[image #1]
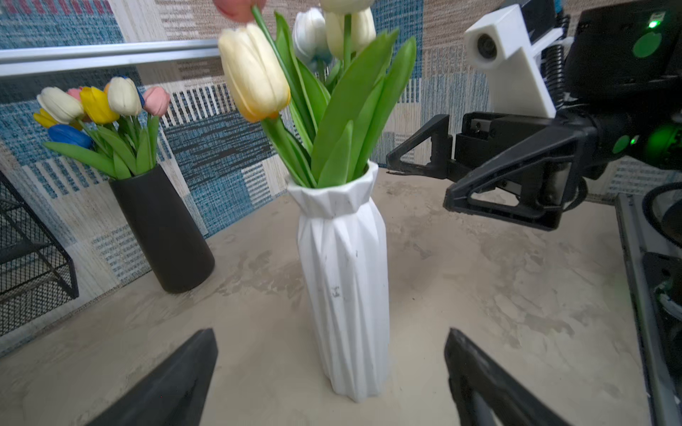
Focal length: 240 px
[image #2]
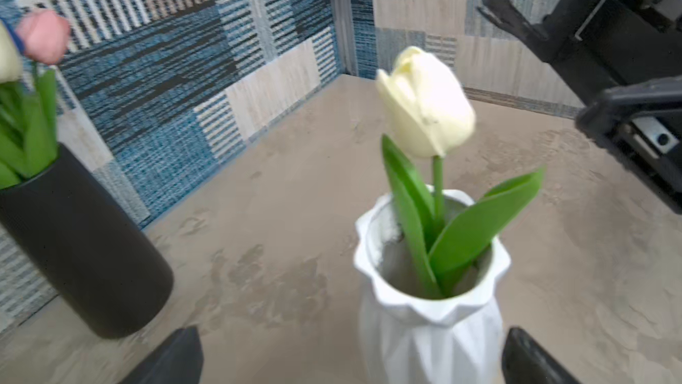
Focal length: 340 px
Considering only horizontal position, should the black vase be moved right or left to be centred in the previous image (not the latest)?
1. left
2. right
2
